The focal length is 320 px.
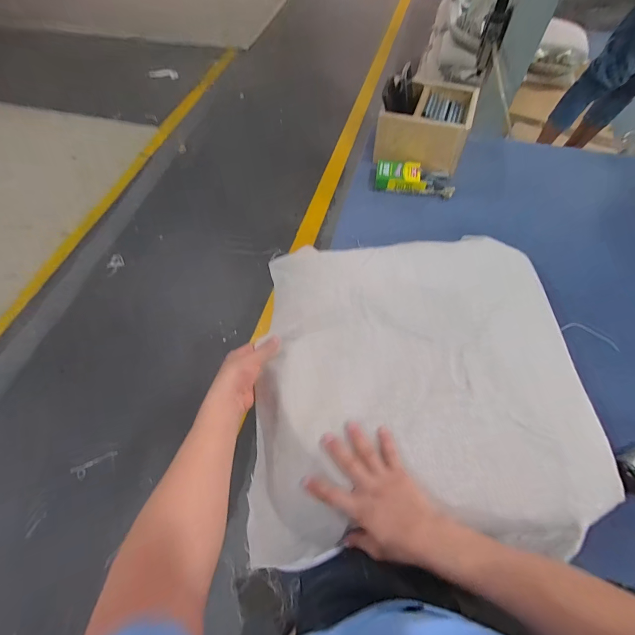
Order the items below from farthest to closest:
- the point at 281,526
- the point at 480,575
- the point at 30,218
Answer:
the point at 30,218, the point at 281,526, the point at 480,575

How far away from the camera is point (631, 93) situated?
1.154 metres

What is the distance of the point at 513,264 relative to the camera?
579mm

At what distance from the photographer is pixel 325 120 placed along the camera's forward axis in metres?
2.138

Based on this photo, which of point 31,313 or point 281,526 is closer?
point 281,526

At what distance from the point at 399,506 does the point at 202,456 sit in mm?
260

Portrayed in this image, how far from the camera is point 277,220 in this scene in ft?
6.125

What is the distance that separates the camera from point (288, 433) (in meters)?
0.493

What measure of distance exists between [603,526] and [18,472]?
173.1 centimetres

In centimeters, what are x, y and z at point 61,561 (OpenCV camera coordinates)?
(-89.9, 85.8, 112.6)

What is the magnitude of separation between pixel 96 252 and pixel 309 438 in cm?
181.2

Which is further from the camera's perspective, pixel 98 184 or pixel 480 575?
pixel 98 184

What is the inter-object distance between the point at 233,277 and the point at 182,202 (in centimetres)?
51.2

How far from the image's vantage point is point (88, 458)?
4.247ft

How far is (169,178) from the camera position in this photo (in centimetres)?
189.2

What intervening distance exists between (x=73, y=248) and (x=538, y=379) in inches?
86.19

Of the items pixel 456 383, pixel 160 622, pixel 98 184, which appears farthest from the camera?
pixel 98 184

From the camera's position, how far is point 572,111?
1.196 meters

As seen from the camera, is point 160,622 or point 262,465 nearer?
point 160,622

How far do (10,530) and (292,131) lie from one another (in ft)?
8.038

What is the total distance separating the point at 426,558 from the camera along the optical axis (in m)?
0.375

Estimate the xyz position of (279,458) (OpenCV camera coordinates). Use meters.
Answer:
(-0.057, 0.212, 0.484)

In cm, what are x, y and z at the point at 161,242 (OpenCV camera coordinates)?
(-87.6, -42.1, 180.5)
